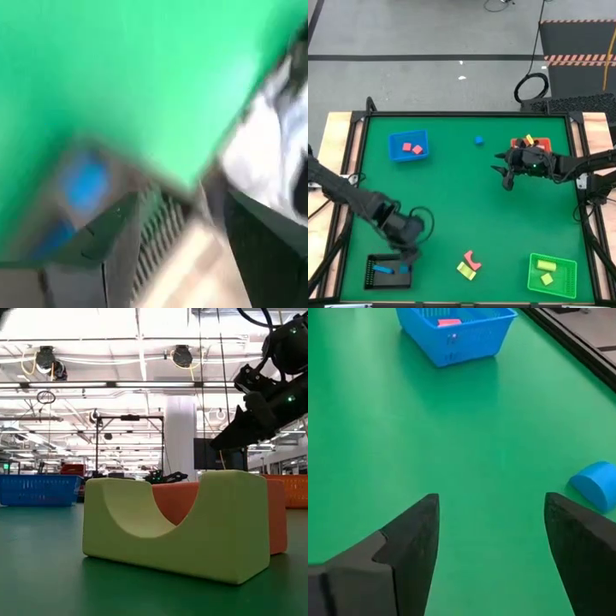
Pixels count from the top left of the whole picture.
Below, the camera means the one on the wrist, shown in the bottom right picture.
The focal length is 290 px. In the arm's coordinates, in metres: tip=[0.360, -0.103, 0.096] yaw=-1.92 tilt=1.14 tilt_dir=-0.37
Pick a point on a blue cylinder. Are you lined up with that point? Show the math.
Blue cylinder: at (599, 484)
Where the gripper would land, going straight down: (470, 596)
Offset right in the image ~ 0.099 m
Offset up in the image ~ 0.079 m
Image right, in the arm's axes = (cos(yaw), sin(yaw)) = (cos(-1.92), sin(-1.92)) = (-0.342, -0.940)
Image up, in the arm's axes = (-sin(yaw), cos(yaw)) = (0.940, -0.342)
Move = offset right * image right + offset up * image up = 0.099 * (-0.342, -0.940) + 0.079 * (0.940, -0.342) = (0.040, -0.120) m
Target = tip + move = (0.360, -0.103) + (0.040, -0.120) = (0.400, -0.223) m
Length of the move = sqrt(0.040**2 + (-0.120)**2) = 0.126 m
Lined up (within 0.02 m)? 0.126 >= 0.02, so no
